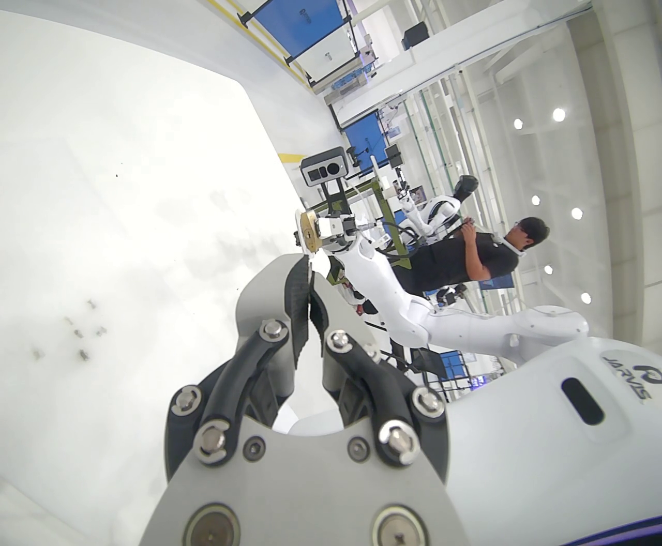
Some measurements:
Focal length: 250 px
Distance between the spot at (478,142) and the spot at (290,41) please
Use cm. That's roughly 382.9 cm.
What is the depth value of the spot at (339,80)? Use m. That's 4.582 m.
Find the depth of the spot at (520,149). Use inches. Close to 166.4 in.
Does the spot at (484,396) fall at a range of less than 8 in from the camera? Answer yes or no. No
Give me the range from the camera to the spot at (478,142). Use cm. It's roughly 462.8 cm from the lens.
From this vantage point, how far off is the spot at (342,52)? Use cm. I'd estimate 392.9 cm.
